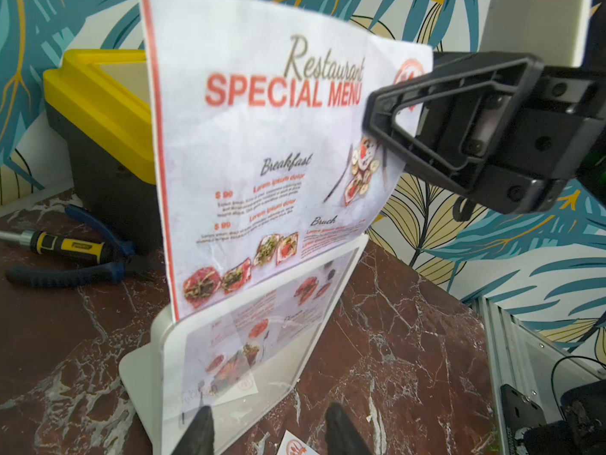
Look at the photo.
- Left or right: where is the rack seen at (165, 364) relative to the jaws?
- Left
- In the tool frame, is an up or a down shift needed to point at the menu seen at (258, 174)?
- Up
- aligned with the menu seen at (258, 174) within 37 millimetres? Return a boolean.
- False
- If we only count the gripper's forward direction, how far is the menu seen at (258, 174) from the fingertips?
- About 5.0 centimetres
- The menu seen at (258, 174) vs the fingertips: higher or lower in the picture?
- Higher
